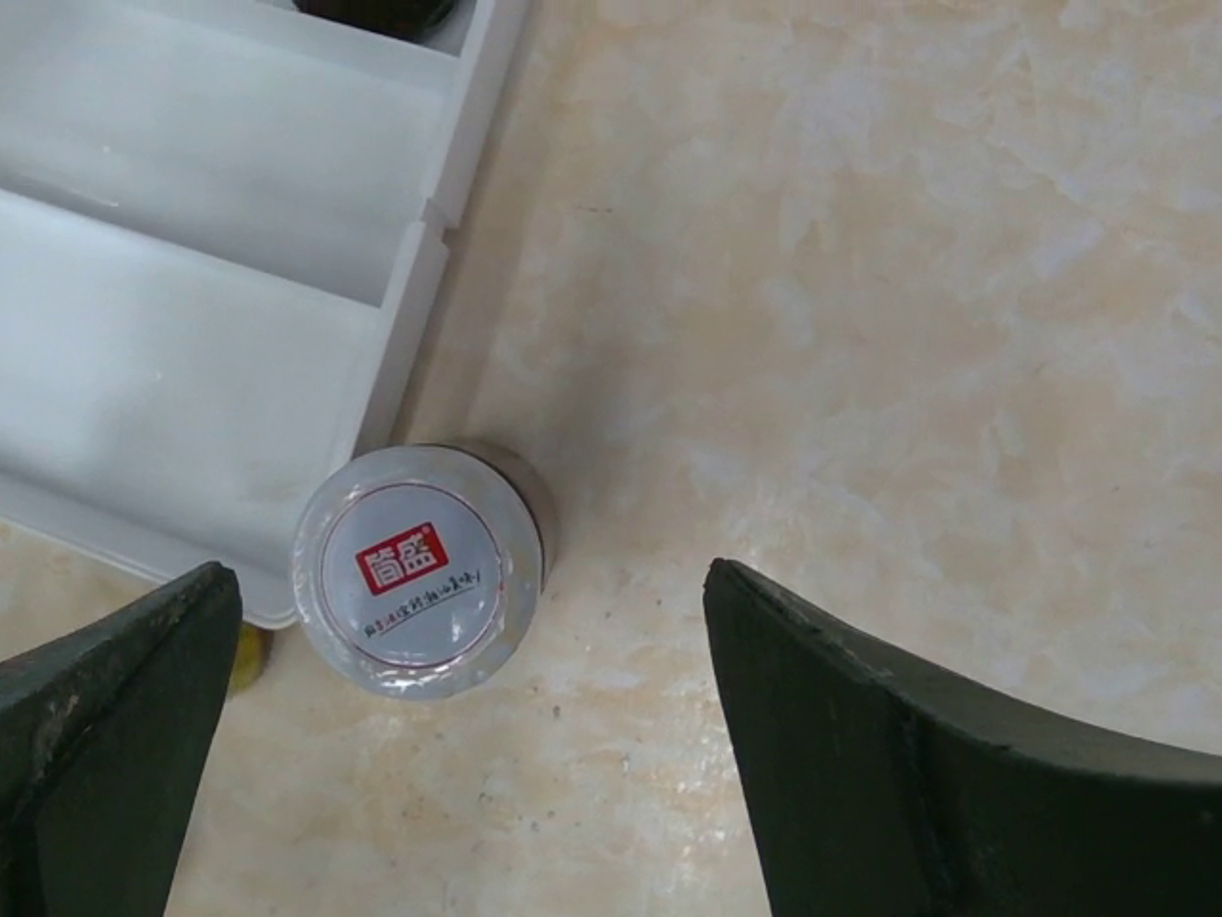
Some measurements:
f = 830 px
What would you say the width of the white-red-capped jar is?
0.061 m
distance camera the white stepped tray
0.305 m
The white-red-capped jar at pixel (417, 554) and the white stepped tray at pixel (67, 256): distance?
0.203 m
